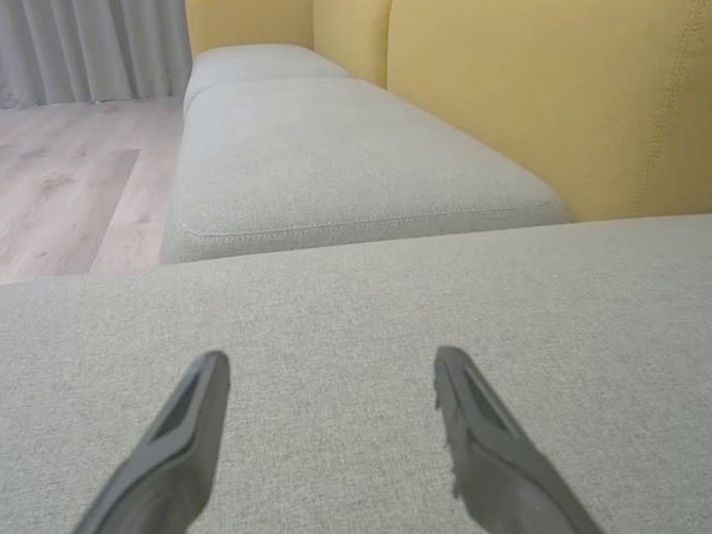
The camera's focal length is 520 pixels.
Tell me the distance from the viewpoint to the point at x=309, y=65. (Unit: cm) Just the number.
197.0

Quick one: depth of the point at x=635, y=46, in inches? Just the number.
26.7

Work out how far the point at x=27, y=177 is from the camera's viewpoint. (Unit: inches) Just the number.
77.9

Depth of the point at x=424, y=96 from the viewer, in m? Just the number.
1.368

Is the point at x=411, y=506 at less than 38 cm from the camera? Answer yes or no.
Yes

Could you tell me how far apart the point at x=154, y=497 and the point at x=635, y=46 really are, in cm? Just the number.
77.7

